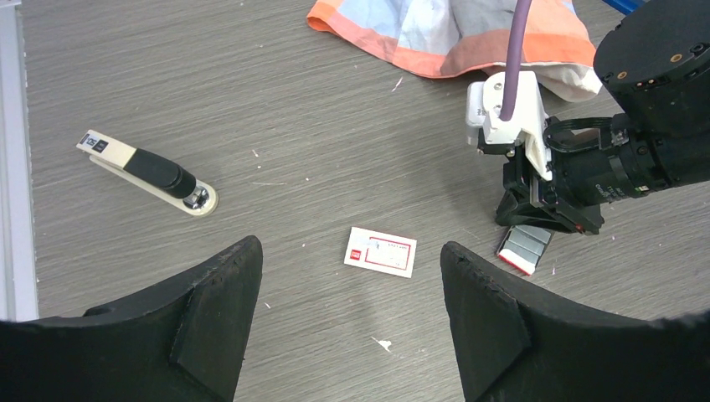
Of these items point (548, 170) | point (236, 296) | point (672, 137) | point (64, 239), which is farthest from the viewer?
point (64, 239)

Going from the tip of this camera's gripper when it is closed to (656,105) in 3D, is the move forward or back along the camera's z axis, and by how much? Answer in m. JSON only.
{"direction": "forward", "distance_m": 0.038}

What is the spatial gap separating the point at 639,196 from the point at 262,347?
0.336 m

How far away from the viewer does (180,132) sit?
410mm

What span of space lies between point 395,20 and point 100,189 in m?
0.389

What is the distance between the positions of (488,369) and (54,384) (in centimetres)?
9.1

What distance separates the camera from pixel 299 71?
1.425 ft

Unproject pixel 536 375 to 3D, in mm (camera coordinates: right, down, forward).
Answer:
(35, 34, 70)

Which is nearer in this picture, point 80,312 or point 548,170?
point 548,170

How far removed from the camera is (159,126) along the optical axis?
412mm

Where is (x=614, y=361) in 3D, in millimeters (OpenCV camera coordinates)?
(37, 22, 50)

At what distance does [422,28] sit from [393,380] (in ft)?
1.246

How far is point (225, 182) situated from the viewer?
0.395 m

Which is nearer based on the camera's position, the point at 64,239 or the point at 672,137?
the point at 672,137

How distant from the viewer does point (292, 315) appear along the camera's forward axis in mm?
358

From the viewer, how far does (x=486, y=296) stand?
0.313 feet

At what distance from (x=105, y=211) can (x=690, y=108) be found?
48.7 centimetres

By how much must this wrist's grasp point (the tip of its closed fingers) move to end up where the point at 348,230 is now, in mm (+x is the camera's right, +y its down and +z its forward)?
(-4, 11, 232)

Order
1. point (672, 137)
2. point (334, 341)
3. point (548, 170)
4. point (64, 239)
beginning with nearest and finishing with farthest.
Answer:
point (672, 137) → point (548, 170) → point (334, 341) → point (64, 239)

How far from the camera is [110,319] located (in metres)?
0.064

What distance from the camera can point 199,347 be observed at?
0.291ft

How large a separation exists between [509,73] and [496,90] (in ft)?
0.114

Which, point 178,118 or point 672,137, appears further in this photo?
point 178,118

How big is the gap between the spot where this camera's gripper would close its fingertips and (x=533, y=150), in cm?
17.1

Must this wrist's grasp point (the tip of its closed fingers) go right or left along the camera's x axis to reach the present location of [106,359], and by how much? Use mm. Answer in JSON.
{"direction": "left", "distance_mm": 36}

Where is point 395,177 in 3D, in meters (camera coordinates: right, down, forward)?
(0.045, -0.029, 0.399)

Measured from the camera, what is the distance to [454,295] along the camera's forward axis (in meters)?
0.126
